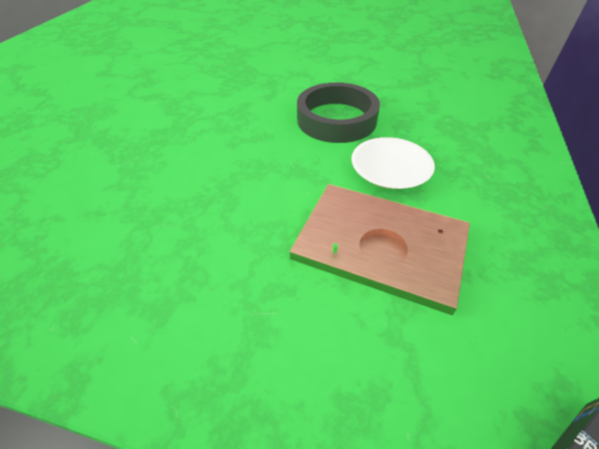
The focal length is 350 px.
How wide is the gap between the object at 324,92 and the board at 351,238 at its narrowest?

approx. 8.1 centimeters

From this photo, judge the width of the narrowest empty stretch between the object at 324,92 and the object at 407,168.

approx. 2.2 centimeters

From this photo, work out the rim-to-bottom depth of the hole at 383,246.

approx. 0.8 centimeters

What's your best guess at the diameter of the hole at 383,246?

approx. 3.8 centimeters

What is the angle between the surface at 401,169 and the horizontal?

approx. 0°

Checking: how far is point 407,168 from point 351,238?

approx. 11.8 centimeters

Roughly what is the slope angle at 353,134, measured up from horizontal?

approx. 90°

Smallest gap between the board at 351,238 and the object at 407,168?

approx. 1.3 centimeters

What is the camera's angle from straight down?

approx. 42°

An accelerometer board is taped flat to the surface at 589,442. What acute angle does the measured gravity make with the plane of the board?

approx. 90°

